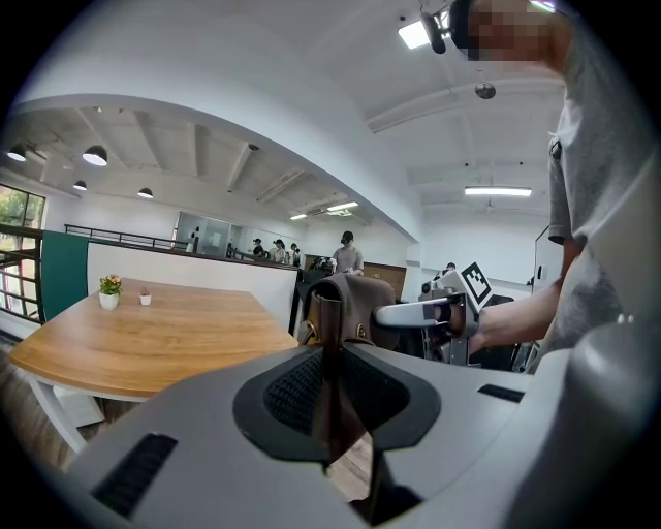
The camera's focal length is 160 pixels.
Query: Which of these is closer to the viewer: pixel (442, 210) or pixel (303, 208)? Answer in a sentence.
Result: Pixel (442, 210) is closer to the camera.
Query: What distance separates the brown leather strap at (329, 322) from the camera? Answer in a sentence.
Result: The camera is 10 cm from the brown leather strap at (329, 322).
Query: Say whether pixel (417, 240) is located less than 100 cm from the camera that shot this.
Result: no
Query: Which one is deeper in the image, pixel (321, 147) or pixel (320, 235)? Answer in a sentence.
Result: Pixel (320, 235) is further.
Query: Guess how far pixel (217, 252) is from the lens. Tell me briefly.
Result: Roughly 578 cm.
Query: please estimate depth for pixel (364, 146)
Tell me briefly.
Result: Close to 205 cm.
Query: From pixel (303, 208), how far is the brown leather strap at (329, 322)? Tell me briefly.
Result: 610 cm
